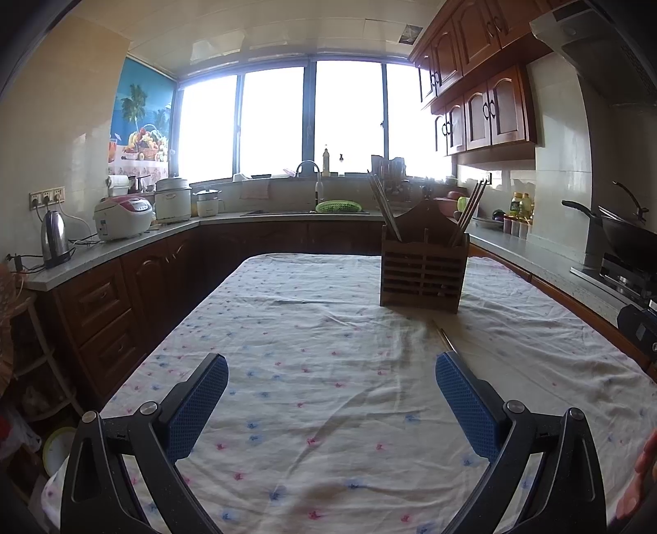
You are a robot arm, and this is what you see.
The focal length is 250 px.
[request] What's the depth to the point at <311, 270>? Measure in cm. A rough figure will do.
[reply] 66 centimeters
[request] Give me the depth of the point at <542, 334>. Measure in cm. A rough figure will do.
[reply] 35 centimeters
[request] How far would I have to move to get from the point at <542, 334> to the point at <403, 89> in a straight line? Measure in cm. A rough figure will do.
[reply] 248 centimeters
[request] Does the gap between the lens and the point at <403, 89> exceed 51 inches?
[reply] yep
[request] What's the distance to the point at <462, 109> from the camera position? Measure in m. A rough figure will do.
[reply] 1.35 meters
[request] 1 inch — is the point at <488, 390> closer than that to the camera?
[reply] nope
